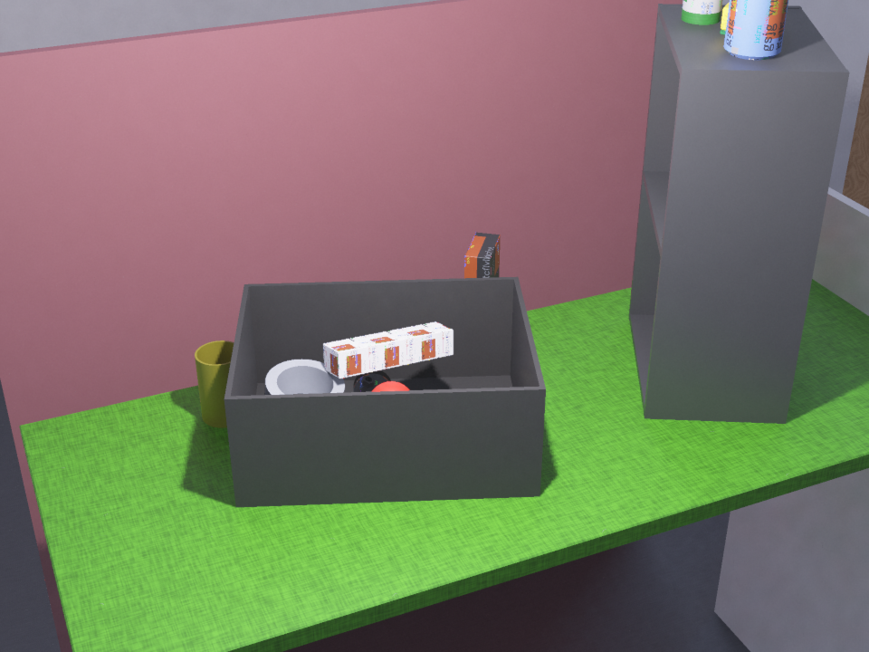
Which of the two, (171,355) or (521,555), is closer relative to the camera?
(521,555)

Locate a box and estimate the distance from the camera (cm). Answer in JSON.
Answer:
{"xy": [387, 349], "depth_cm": 160.2}

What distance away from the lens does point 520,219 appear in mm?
2345

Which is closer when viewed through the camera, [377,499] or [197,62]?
[377,499]

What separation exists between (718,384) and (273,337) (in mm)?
651

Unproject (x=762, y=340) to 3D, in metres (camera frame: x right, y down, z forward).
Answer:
(0.456, 0.021, 1.643)

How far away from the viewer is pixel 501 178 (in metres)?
2.282

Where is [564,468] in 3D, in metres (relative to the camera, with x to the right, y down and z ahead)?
(0.178, 0.195, 1.619)

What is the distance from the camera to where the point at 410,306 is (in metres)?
1.746

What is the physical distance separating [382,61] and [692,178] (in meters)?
0.736

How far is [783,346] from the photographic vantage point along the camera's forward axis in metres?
1.646

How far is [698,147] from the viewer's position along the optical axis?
1507 millimetres

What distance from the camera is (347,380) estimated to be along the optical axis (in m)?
1.804

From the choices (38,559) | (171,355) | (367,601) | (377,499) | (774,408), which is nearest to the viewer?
(367,601)

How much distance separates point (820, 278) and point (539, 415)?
81.4cm

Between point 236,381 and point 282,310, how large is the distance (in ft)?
0.739

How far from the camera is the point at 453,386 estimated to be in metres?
1.791

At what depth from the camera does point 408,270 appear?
90.29 inches
